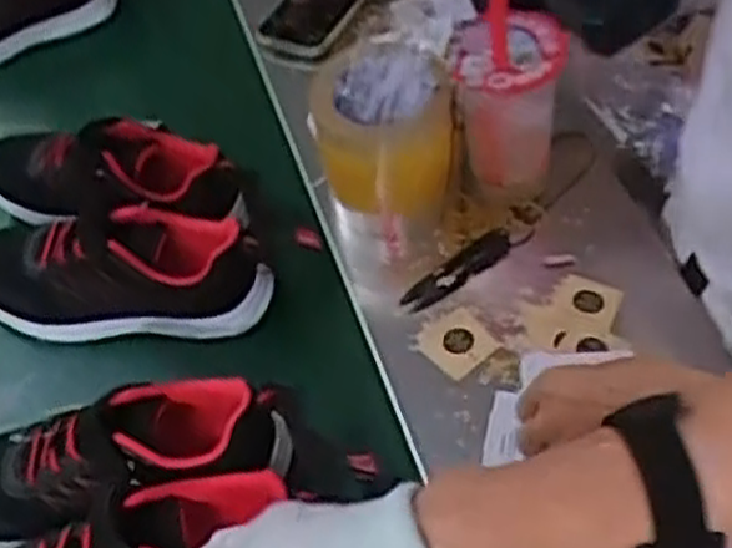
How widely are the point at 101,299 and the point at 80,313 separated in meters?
0.023

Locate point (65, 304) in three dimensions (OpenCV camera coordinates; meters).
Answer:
(-0.221, 0.023, 0.745)

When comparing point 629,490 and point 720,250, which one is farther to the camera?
point 720,250

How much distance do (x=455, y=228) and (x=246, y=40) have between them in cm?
30.7

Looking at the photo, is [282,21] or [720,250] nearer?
[720,250]

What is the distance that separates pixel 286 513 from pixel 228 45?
0.645 meters

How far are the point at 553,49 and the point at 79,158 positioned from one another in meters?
0.364

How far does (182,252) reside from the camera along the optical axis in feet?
2.551

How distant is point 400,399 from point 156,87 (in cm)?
42.8

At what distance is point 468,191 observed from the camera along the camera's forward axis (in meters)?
0.795

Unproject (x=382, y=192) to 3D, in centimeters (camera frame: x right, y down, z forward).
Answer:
(1.3, -6.4, 78.8)

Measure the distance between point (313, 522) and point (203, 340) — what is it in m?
0.384

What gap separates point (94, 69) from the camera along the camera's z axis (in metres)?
0.969

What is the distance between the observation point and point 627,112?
95.2 centimetres

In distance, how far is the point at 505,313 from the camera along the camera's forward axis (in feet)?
2.467

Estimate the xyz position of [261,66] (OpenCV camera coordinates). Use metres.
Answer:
(-0.096, -0.190, 0.926)

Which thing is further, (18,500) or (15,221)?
(15,221)

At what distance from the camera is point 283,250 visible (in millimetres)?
793

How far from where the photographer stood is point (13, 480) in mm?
656

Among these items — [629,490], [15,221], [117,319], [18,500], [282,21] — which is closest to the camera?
[629,490]

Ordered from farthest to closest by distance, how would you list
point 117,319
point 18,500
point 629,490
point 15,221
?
point 15,221, point 117,319, point 18,500, point 629,490

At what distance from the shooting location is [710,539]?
14.00 inches

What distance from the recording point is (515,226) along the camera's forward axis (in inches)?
30.84
